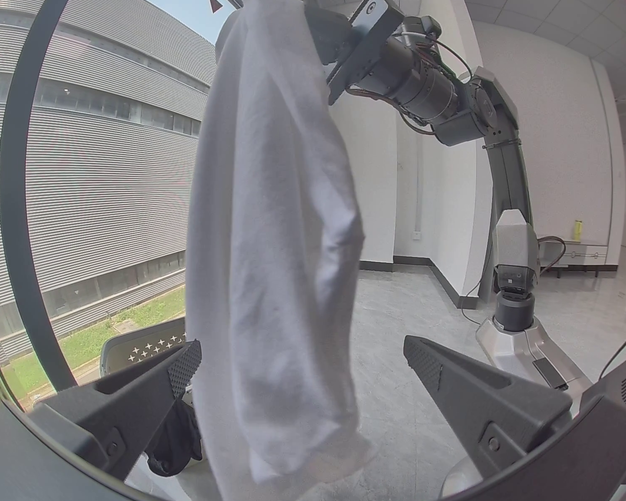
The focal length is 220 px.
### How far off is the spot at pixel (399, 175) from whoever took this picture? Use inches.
83.2

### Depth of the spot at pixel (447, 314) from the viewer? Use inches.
50.2

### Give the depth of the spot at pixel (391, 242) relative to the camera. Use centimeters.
203.6

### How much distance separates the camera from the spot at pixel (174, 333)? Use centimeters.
55.7

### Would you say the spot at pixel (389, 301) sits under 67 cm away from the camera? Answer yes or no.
No

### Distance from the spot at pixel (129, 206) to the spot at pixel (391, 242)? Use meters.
2.001

